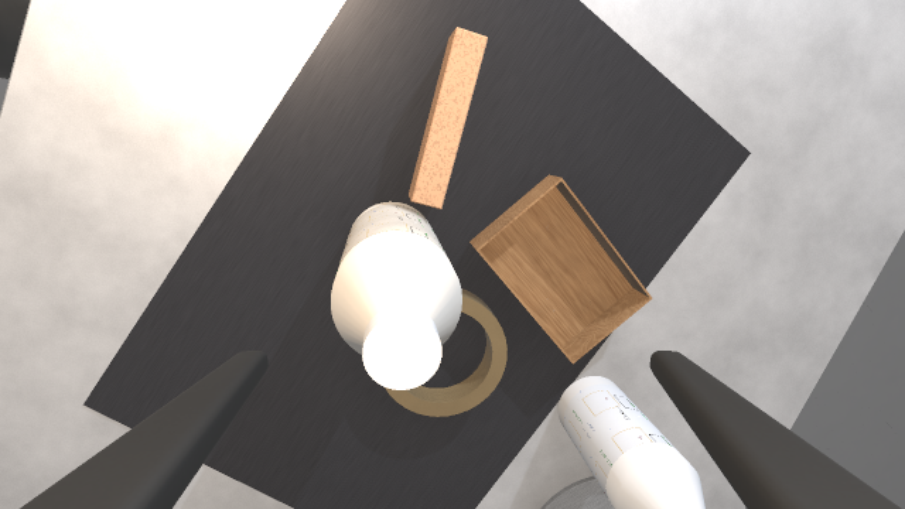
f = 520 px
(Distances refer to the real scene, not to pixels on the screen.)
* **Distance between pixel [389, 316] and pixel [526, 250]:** 22.7 cm
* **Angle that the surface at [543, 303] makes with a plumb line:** 90°
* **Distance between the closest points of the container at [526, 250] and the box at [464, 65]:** 4.1 cm
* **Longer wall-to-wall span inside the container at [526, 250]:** 11.7 cm
